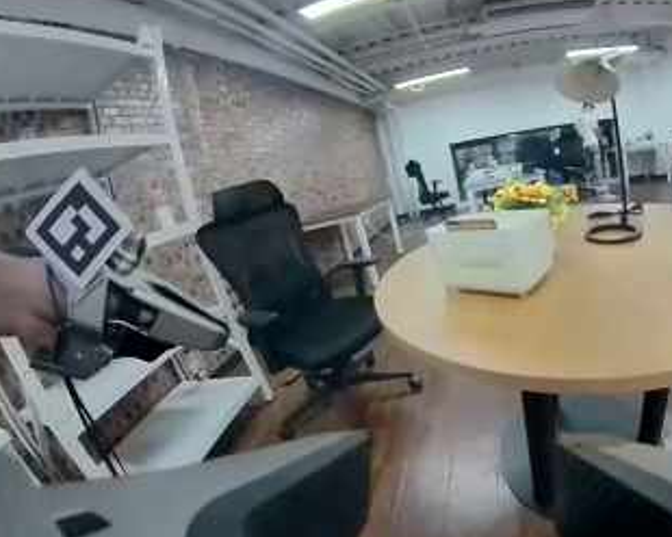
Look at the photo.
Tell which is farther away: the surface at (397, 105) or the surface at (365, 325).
the surface at (397, 105)

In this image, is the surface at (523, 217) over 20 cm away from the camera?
yes

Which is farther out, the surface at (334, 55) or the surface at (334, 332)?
the surface at (334, 55)

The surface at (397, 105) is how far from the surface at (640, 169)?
464 cm

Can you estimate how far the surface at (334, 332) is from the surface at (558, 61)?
563 cm

